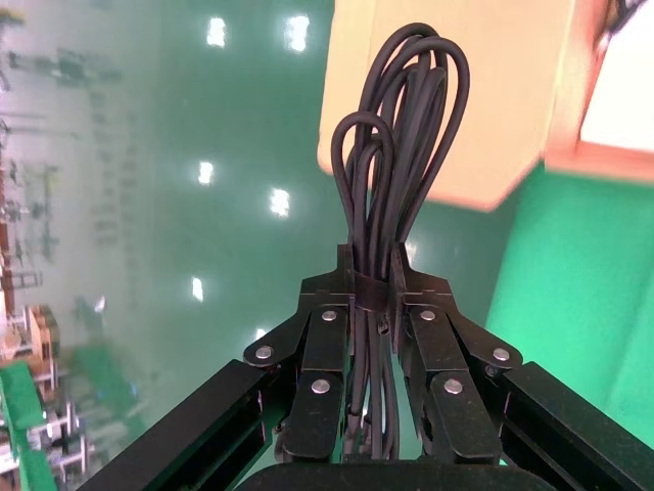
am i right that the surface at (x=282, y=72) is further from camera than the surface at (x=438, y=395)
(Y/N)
Y
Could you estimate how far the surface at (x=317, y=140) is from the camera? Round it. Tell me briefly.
19 inches.
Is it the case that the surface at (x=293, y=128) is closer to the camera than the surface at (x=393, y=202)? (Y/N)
N
